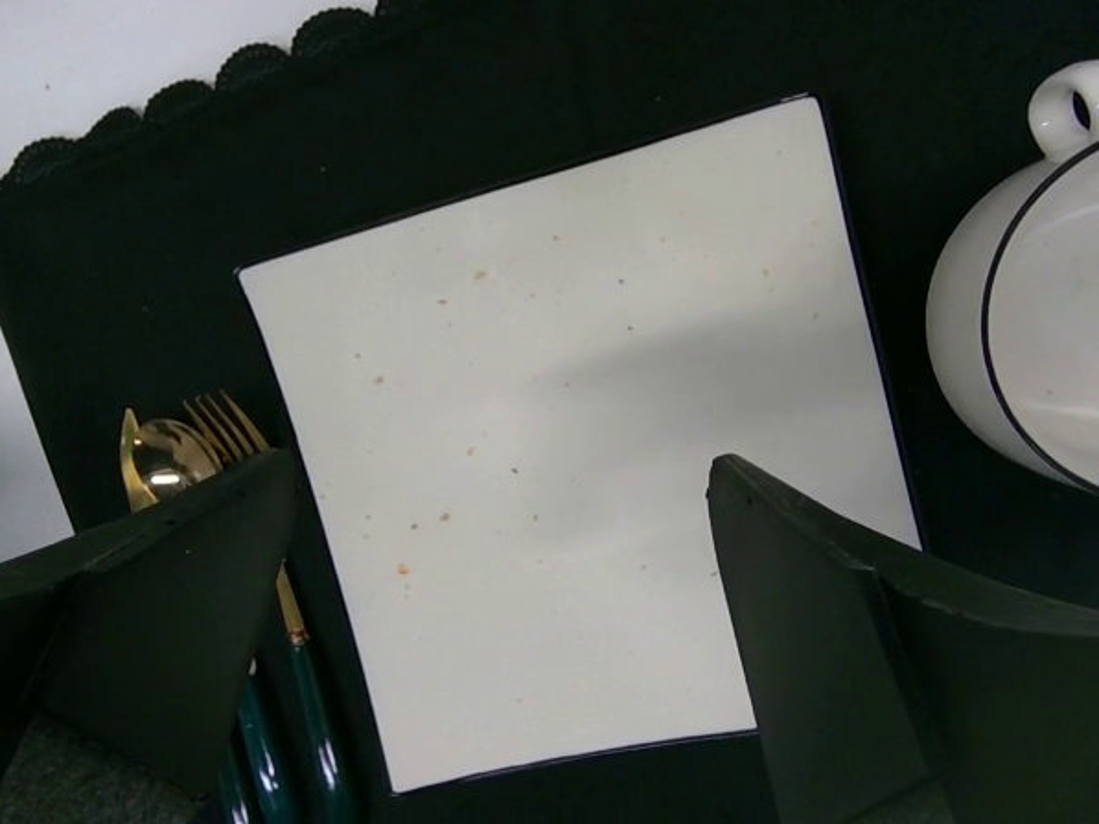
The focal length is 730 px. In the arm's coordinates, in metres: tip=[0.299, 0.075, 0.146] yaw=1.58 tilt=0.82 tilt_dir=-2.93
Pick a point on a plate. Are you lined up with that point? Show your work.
Plate: at (584, 438)
Where the gripper would land, going straight down: (580, 407)
Gap right in the image ≈ 0.002 m
Gap up in the image ≈ -0.011 m
Image right, in the arm's axes = (cos(yaw), sin(yaw)) = (cos(1.58), sin(1.58)) = (-0.009, 1.000)
Image up, in the arm's axes = (-sin(yaw), cos(yaw)) = (-1.000, -0.009)
Move = gap right × image right + gap up × image up = 0.002 × (-0.009, 1.000) + (-0.011) × (-1.000, -0.009) = (0.011, 0.002) m
Target = tip + move = (0.299, 0.075) + (0.011, 0.002) = (0.310, 0.077) m
Distance to move = √(0.011² + 0.002²) = 0.011 m
Lined up (within 0.02 m)? 0.011 < 0.02, so yes
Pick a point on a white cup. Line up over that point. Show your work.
White cup: at (1024, 309)
Where the gripper would land, going straight down: (580, 407)
Gap right in the image ≈ 0.145 m
Gap up in the image ≈ 0.037 m
Image right, in the arm's axes = (cos(yaw), sin(yaw)) = (cos(1.58), sin(1.58)) = (-0.009, 1.000)
Image up, in the arm's axes = (-sin(yaw), cos(yaw)) = (-1.000, -0.009)
Move = gap right × image right + gap up × image up = 0.145 × (-0.009, 1.000) + 0.037 × (-1.000, -0.009) = (-0.038, 0.145) m
Target = tip + move = (0.299, 0.075) + (-0.038, 0.145) = (0.261, 0.220) m
Distance to move = √((-0.038)² + 0.145²) = 0.150 m
Already lined up (within 0.02 m)? 0.150 ≥ 0.02, so no
